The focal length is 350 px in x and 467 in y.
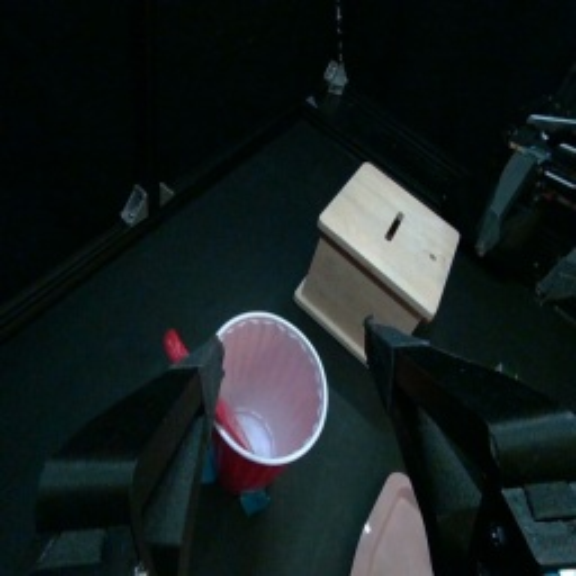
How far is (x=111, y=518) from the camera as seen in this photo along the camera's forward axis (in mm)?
68

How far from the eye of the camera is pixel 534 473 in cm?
7.1

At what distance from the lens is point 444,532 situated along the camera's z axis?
99 millimetres

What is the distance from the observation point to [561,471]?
0.235 ft

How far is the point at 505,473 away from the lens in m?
0.071

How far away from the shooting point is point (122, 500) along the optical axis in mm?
68

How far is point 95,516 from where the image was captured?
0.068 metres

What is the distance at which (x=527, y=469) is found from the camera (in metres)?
0.071
